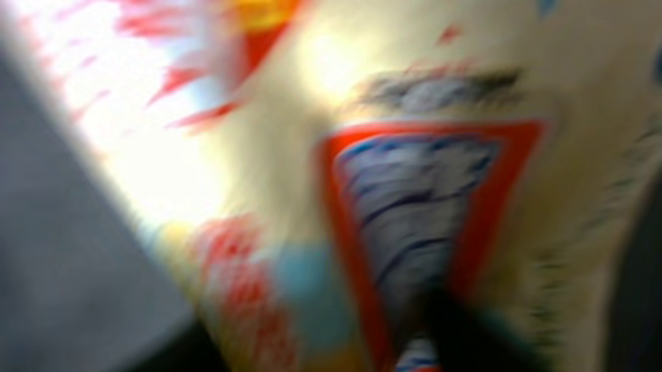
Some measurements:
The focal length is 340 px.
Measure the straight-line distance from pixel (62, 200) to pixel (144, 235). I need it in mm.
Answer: 22mm.
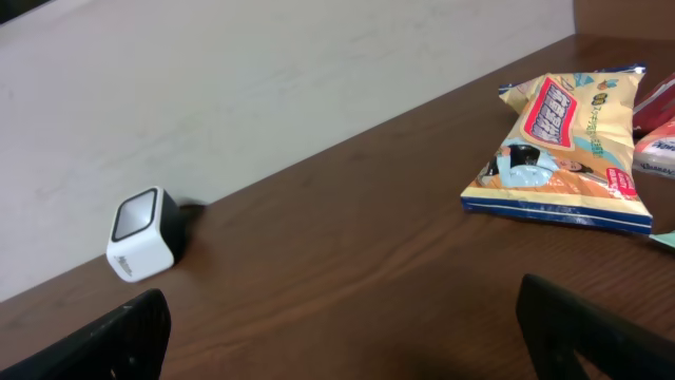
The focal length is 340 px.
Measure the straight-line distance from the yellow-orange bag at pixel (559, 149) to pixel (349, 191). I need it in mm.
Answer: 249mm.
